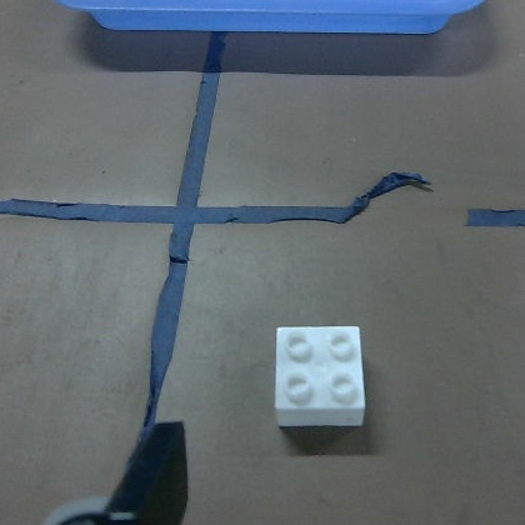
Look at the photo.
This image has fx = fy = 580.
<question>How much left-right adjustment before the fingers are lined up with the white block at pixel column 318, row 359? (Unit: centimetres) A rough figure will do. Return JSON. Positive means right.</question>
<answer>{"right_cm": -1}</answer>
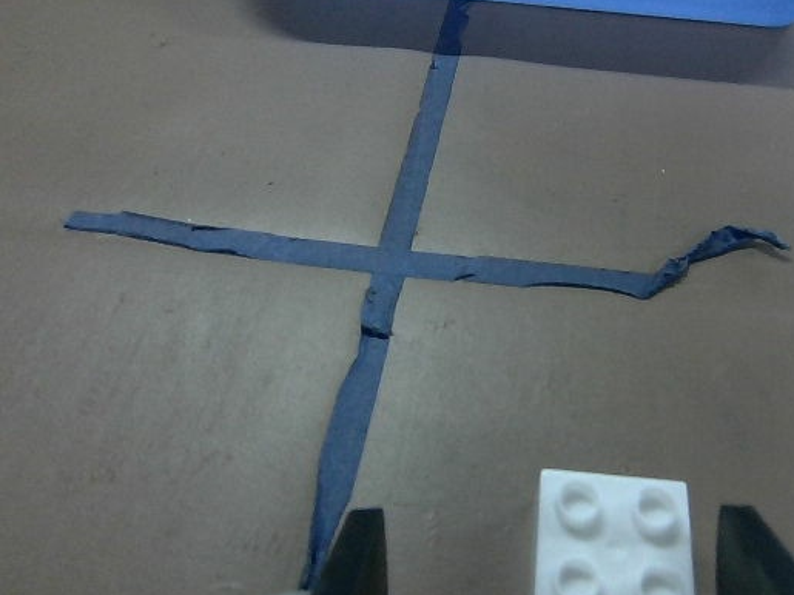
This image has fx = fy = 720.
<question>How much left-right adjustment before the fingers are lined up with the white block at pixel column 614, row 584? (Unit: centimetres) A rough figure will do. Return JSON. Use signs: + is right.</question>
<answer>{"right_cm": 1}</answer>
